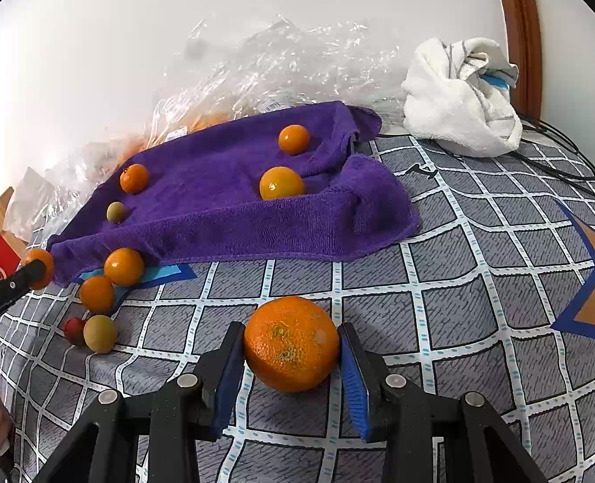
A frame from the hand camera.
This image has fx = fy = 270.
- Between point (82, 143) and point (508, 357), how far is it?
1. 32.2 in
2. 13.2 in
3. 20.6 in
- 1
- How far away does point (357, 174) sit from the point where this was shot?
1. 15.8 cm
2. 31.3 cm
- 1
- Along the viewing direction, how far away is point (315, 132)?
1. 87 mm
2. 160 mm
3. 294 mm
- 3
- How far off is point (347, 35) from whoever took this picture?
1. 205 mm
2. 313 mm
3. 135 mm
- 2
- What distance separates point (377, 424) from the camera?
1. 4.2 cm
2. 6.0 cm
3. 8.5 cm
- 2
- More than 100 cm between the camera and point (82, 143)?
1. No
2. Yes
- 1
